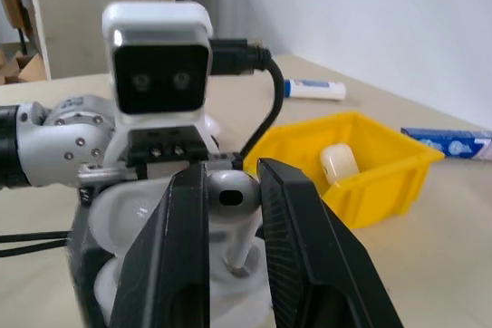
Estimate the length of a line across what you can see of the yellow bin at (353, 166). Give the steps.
True span: about 17.0 cm
Edges: (280, 126), (414, 200)
Span in the image = sqrt((414 - 280)^2 + (200 - 126)^2) = 153 px
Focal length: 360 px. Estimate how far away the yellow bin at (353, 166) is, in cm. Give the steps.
Distance = focal length * true span / span in the image = 360 * 17.0 / 153 = 40.0 cm
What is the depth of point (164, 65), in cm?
14.8
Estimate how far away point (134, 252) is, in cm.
6.7
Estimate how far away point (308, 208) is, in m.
0.071
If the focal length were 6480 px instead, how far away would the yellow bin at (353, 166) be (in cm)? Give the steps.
Distance = focal length * true span / span in the image = 6480 * 17.0 / 153 = 720.0 cm
